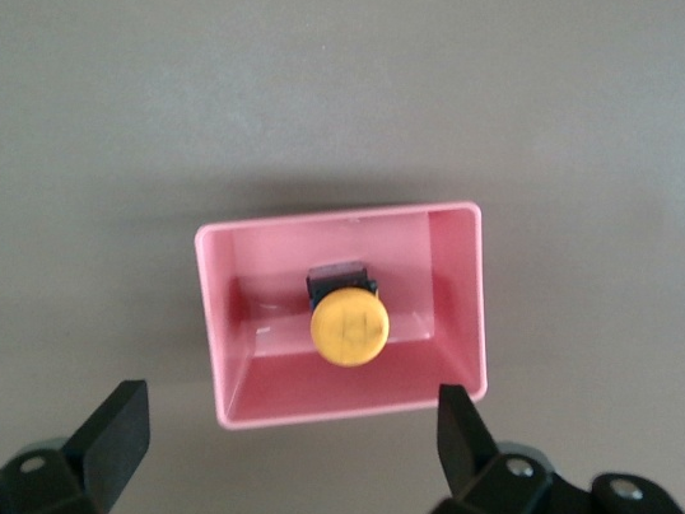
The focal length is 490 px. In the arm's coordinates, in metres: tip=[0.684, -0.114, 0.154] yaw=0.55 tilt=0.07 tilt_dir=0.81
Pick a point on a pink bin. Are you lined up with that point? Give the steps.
Pink bin: pixel (419, 250)
Where the gripper would land: (294, 286)
Offset right in the image ≈ 0.082 m
Offset up in the image ≈ 0.023 m
Image right, in the arm's axes = (cos(yaw), sin(yaw)) = (cos(0.55), sin(0.55)) = (0.853, 0.523)
Image up, in the arm's axes = (-sin(yaw), cos(yaw)) = (-0.523, 0.853)
Move = offset right · image right + offset up · image up = 0.082 · (0.853, 0.523) + 0.023 · (-0.523, 0.853) = (0.058, 0.063) m
New position = tip + move = (0.684, -0.114) + (0.058, 0.063) = (0.742, -0.051) m
Length of the move = √(0.058² + 0.063²) = 0.086 m
Lined up (within 0.02 m)? 0.086 ≥ 0.02, so no
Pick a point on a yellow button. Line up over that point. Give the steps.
Yellow button: pixel (350, 319)
Where the gripper would land: (294, 286)
Offset right in the image ≈ 0.027 m
Offset up in the image ≈ 0.002 m
Image right, in the arm's axes = (cos(yaw), sin(yaw)) = (cos(0.55), sin(0.55)) = (0.853, 0.523)
Image up, in the arm's axes = (-sin(yaw), cos(yaw)) = (-0.523, 0.853)
Move = offset right · image right + offset up · image up = 0.027 · (0.853, 0.523) + 0.002 · (-0.523, 0.853) = (0.022, 0.016) m
New position = tip + move = (0.684, -0.114) + (0.022, 0.016) = (0.706, -0.098) m
Length of the move = √(0.022² + 0.016²) = 0.027 m
Lined up before the move (within 0.02 m)? 0.027 ≥ 0.02, so no
